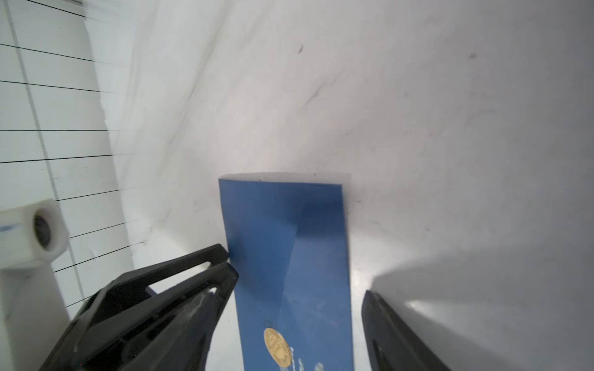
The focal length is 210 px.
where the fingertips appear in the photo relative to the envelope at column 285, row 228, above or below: below
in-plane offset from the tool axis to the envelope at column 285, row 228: 0.3 cm left, then 0.8 cm up
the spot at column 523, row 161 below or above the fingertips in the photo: above
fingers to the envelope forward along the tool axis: 4.2 cm
